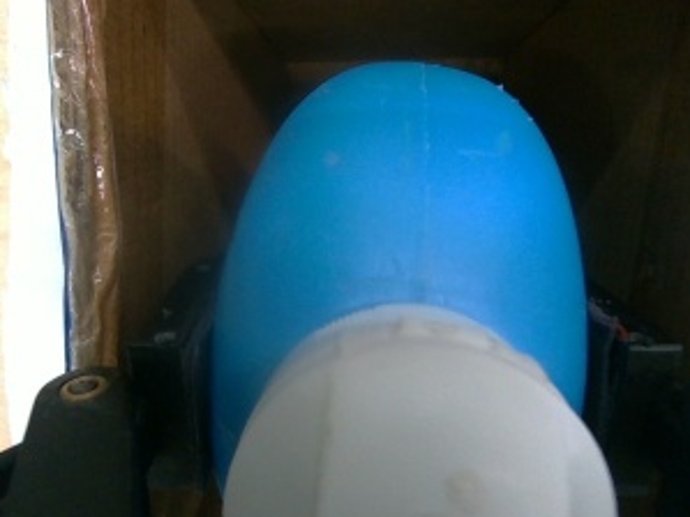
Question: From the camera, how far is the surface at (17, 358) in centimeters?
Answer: 24.1 centimeters

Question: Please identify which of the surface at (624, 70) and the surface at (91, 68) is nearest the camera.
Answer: the surface at (91, 68)

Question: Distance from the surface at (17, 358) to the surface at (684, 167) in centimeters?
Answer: 27.8 centimeters

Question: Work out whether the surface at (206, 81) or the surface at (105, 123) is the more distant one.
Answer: the surface at (206, 81)

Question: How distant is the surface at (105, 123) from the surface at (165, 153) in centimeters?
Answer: 2.5 centimeters

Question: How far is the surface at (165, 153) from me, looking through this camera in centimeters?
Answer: 9.7 centimeters

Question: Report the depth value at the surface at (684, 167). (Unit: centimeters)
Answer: 8.8 centimeters

